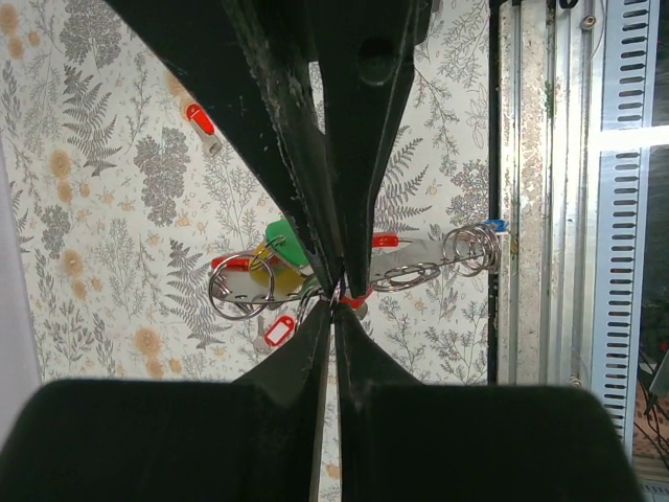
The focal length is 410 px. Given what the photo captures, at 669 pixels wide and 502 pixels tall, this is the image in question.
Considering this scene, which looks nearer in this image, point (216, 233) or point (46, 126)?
point (216, 233)

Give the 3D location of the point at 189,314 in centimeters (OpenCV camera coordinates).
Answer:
(-20.2, 7.9, 55.7)

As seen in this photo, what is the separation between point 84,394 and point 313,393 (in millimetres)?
43

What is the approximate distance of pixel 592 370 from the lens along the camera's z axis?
41.3 cm

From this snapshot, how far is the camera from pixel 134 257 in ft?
1.876

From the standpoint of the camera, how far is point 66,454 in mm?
31

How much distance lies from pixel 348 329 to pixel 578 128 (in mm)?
383

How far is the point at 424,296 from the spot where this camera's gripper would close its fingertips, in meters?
0.323

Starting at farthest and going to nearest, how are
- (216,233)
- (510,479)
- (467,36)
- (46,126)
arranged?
(46,126) → (216,233) → (467,36) → (510,479)

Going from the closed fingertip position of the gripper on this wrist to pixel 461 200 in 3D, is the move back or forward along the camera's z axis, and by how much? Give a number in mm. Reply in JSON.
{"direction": "forward", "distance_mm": 277}

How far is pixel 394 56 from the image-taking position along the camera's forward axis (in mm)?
73

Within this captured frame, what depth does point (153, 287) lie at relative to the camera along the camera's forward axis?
56.9cm

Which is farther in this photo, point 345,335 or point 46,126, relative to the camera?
point 46,126

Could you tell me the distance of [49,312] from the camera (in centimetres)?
64.2

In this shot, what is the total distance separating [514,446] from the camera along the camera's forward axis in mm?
32

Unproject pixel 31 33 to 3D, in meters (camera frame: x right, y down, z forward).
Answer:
(-0.429, -0.313, 0.566)

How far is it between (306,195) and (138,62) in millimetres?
541

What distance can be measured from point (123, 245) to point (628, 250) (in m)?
0.613

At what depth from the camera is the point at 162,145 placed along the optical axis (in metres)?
0.528

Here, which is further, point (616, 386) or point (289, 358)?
point (616, 386)

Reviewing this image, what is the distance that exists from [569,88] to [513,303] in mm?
216

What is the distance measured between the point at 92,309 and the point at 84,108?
0.292m

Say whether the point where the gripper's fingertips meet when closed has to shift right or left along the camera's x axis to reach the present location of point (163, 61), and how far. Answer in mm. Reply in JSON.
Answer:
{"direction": "left", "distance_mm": 28}

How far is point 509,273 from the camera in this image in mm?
423

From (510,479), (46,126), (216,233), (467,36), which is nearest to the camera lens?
(510,479)

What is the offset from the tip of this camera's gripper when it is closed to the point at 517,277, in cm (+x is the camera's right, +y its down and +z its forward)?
(19.2, 0.3, 27.2)

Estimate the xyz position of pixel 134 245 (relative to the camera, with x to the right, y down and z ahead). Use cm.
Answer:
(-28.5, -1.6, 56.8)
